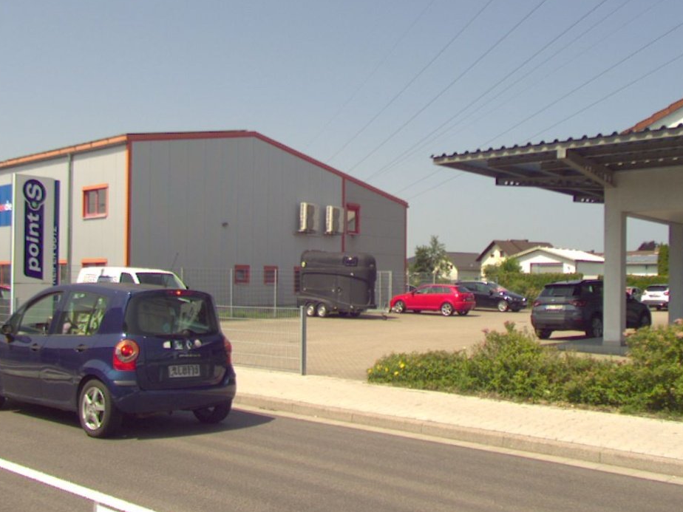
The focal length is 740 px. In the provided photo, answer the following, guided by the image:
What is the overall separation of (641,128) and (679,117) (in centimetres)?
68

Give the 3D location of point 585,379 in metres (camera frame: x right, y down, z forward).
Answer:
(2.98, 1.47, 9.12)

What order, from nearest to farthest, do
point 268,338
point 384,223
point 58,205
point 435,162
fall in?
1. point 268,338
2. point 435,162
3. point 58,205
4. point 384,223

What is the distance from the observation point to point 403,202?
45.2 m

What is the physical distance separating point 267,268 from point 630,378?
1110 inches

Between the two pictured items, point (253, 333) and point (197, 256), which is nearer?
point (253, 333)

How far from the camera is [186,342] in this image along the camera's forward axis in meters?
6.55

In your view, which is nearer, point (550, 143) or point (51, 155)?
point (550, 143)

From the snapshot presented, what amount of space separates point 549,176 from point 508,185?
3.35ft

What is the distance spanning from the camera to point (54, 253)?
21600 mm

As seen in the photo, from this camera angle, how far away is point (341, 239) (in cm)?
4077

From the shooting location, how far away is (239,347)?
6.65 m

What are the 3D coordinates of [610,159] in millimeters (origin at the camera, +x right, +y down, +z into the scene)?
(4996, -1746, 13919)

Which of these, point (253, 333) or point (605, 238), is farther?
point (605, 238)

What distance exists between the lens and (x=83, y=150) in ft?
106

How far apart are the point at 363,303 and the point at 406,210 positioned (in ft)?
51.1

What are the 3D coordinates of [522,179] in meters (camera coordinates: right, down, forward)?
(3.93, -1.61, 16.18)

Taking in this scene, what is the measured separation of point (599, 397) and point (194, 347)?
512 centimetres

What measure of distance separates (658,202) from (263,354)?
10.1m

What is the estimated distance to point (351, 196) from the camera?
41642 millimetres

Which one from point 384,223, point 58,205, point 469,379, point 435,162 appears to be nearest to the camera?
point 469,379

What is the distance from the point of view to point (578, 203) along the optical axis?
1972 cm

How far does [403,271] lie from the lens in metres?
45.1
